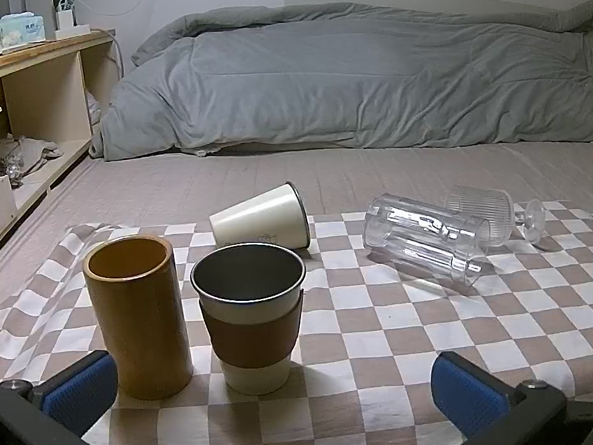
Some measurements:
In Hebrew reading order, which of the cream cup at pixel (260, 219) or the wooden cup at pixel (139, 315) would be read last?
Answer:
The wooden cup.
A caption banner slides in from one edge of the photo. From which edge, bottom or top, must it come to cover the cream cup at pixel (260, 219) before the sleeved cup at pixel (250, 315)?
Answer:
Top.
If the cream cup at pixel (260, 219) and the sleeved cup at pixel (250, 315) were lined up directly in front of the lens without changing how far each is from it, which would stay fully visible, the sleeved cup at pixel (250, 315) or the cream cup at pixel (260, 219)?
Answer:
The sleeved cup.
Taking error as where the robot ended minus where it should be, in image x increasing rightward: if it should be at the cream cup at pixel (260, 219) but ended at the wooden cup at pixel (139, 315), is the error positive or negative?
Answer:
Negative.
